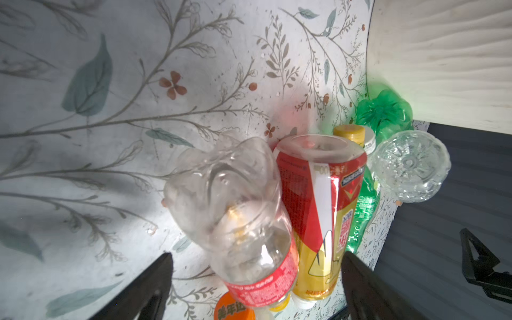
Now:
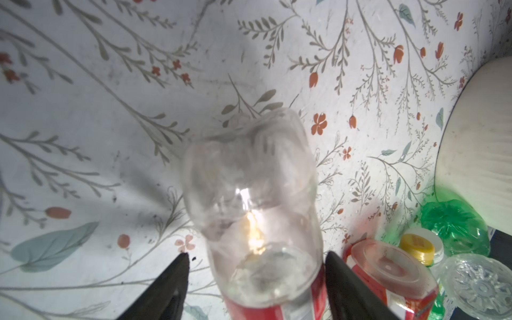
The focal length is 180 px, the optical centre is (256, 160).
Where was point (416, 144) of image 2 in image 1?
[342, 18]
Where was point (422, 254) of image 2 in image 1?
[351, 135]
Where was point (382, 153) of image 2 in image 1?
[299, 11]
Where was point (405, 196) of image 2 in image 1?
[337, 89]
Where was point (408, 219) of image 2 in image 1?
[343, 120]
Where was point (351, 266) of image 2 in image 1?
[276, 154]
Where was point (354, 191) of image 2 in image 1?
[269, 60]
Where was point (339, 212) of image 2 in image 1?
[252, 87]
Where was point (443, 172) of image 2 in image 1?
[373, 63]
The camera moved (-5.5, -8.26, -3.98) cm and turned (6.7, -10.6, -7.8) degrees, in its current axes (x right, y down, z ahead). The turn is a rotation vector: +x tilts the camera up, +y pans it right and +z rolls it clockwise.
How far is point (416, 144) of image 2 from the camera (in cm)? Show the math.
Match in image 1: (342, 18)
Lens distortion: small, but non-square pixels can throw off triangulation
Estimated depth ~ 21.7 cm
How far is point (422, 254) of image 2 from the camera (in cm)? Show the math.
Match in image 1: (351, 135)
Lens distortion: small, but non-square pixels can throw off triangulation
Estimated depth ~ 19.5 cm
